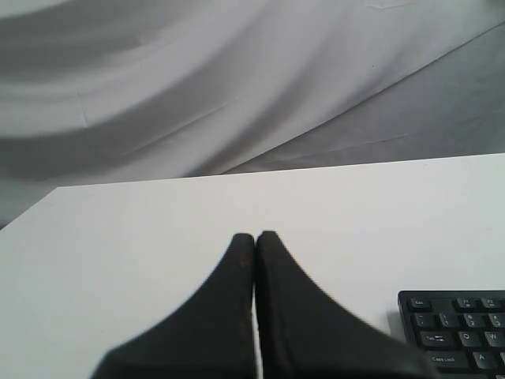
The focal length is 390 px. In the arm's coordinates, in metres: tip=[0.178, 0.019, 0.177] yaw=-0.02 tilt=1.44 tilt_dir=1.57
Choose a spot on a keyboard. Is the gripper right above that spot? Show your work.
Keyboard: pixel (458, 332)
Spot straight below the gripper: below the picture
Gap right in the picture ≈ 0.135 m
Gap up in the picture ≈ 0.116 m
Picture right, in the arm's axes = (cos(yaw), sin(yaw)) = (cos(-0.02), sin(-0.02)) = (1.000, -0.020)
Picture up, in the arm's axes = (-sin(yaw), cos(yaw)) = (0.020, 1.000)
Move = gap right · picture right + gap up · picture up = 0.135 · (1.000, -0.020) + 0.116 · (0.020, 1.000) = (0.137, 0.113) m
Goal = tip + move = (0.178, 0.019) + (0.137, 0.113) = (0.315, 0.132) m
Distance to move = √(0.137² + 0.113²) = 0.178 m
Lined up (within 0.02 m)? 0.178 ≥ 0.02, so no
